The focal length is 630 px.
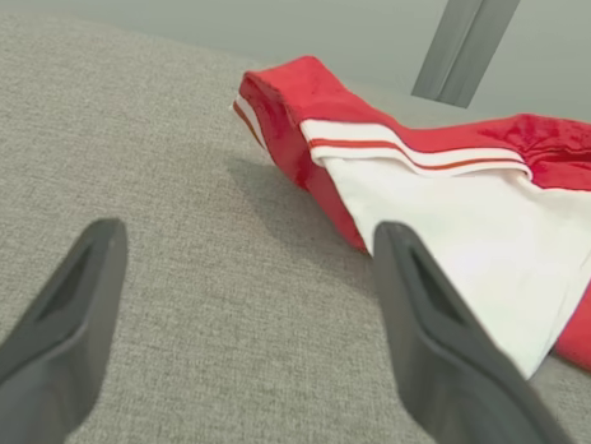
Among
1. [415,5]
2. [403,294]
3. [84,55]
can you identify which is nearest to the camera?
[403,294]

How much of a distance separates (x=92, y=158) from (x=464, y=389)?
0.247 meters

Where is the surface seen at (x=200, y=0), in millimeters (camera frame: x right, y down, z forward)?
(-111, -262, 718)

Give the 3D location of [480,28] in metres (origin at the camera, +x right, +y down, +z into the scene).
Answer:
(0.214, -0.225, 0.737)

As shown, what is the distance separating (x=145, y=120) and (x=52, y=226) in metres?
0.100

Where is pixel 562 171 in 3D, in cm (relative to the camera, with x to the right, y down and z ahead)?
(14.3, -2.8, 34.7)

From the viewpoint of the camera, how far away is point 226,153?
1.047 ft

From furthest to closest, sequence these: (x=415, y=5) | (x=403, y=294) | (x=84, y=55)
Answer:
(x=415, y=5)
(x=84, y=55)
(x=403, y=294)

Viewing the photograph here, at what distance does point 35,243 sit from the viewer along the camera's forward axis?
237 mm

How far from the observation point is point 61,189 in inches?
10.48

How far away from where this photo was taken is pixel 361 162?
25.6 centimetres

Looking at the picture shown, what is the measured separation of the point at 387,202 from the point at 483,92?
58.4cm

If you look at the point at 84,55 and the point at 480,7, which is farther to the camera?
the point at 480,7

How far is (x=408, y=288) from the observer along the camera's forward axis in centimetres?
9.0

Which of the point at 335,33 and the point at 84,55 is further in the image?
the point at 335,33

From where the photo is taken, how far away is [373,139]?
26.8 cm

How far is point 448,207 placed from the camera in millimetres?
289

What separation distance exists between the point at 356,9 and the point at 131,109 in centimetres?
46.0

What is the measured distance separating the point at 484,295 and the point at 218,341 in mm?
109

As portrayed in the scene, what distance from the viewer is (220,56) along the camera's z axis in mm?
440

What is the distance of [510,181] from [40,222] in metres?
0.227

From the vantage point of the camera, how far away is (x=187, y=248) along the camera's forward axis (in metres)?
0.256

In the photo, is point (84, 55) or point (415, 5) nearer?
point (84, 55)
